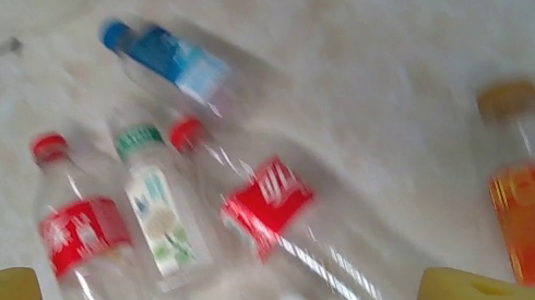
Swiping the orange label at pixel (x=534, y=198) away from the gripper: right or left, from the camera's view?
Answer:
right
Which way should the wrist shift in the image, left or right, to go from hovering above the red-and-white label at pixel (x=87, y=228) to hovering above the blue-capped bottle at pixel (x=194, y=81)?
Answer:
right
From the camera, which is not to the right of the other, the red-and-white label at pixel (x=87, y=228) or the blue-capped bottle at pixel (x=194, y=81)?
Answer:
the red-and-white label
